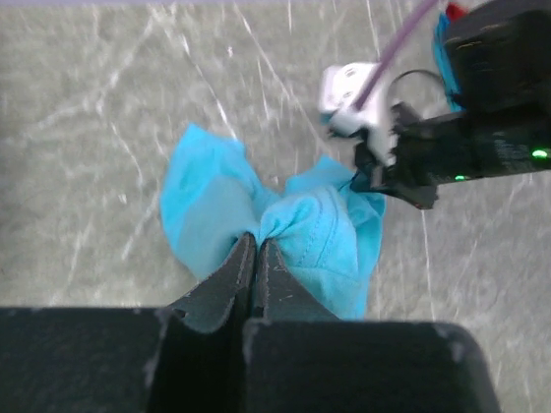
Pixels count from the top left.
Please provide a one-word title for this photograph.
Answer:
Manipulation
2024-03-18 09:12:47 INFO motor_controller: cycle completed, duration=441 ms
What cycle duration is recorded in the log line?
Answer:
The recorded cycle duration is 441 ms.
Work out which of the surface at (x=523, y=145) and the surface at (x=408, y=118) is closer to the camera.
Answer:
Between the surface at (x=523, y=145) and the surface at (x=408, y=118), the one that comes first in depth is the surface at (x=523, y=145).
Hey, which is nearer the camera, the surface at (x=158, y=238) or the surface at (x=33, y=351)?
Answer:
Looking at the surface at (x=158, y=238) and the surface at (x=33, y=351), the camera sits closer to the surface at (x=33, y=351).
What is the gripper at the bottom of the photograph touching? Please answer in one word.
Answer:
Fabric
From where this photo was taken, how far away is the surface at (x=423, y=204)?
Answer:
From where the picture was taken, the surface at (x=423, y=204) is about 34.4 cm away.
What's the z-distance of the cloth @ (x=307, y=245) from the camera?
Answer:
The cloth @ (x=307, y=245) has a depth from the camera of 14.6 cm.
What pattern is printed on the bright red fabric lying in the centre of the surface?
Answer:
The fabric is blue and appears plain.
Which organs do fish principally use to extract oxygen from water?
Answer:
Their gills.
